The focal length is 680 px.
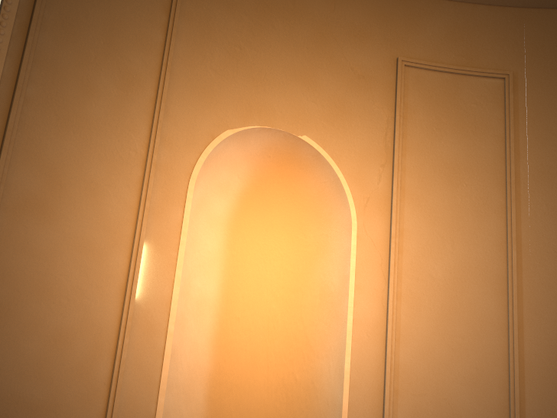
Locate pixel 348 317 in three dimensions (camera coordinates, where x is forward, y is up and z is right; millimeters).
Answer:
(3495, -563, 364)

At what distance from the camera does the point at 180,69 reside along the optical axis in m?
3.54

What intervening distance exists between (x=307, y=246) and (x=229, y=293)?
528 mm

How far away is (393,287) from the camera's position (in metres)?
3.60

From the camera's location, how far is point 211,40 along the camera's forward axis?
3694 millimetres

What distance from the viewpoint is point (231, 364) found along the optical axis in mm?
3674

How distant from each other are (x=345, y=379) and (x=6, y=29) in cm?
225

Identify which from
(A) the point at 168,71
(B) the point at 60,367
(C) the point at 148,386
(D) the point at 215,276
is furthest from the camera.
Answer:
(D) the point at 215,276

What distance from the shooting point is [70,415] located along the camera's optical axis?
276 cm

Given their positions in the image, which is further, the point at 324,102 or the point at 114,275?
the point at 324,102

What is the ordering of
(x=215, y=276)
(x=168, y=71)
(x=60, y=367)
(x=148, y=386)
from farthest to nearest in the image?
(x=215, y=276), (x=168, y=71), (x=148, y=386), (x=60, y=367)

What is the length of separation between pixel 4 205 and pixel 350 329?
177 cm

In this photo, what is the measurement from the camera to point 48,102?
3.04m

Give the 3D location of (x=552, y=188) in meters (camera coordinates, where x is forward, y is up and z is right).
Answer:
(3.88, 0.11, 1.56)

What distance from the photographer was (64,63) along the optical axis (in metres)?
3.14

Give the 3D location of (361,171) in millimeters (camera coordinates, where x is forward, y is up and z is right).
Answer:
(3810, 205, 464)

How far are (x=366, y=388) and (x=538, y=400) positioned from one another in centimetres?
90

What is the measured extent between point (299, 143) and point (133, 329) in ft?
4.66

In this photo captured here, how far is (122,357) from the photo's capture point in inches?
115

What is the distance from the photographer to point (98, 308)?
2.95 m

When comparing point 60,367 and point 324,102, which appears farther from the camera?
point 324,102

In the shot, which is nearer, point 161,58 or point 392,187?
point 161,58

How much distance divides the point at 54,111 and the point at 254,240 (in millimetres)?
1386
